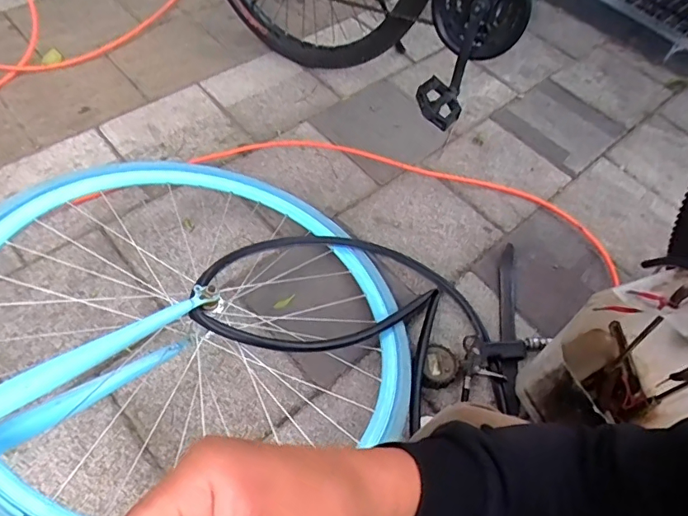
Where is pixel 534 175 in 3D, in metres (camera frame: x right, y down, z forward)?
(0.413, -0.177, 1.051)

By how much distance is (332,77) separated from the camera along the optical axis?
1.187 m

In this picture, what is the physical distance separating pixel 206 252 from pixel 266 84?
1.553 feet

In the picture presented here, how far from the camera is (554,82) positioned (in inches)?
37.04

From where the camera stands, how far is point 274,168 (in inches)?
39.82

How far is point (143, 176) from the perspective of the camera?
0.822 metres

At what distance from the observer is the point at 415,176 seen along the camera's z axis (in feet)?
3.294

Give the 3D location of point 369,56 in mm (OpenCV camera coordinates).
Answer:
(57, -454, 1096)

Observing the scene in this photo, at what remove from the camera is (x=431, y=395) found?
798 mm

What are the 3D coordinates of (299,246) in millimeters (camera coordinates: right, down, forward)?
(-83, -20, 895)

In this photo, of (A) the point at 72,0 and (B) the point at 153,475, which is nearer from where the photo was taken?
(B) the point at 153,475

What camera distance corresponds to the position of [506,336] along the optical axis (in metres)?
0.857

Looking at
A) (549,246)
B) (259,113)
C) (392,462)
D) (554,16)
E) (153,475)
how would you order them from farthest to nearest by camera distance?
(259,113), (549,246), (153,475), (554,16), (392,462)

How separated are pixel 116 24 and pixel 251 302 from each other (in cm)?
84.4

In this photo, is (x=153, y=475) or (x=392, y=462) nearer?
(x=392, y=462)

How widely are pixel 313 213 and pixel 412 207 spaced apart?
20.9 centimetres

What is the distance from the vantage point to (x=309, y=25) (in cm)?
113.5

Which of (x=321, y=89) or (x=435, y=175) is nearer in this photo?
(x=435, y=175)

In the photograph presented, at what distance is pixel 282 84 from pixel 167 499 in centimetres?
106.8

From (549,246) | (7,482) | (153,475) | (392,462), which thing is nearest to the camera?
(392,462)

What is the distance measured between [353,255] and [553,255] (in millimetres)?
401

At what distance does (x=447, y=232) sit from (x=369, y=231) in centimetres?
15.6

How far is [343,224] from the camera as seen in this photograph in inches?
37.60
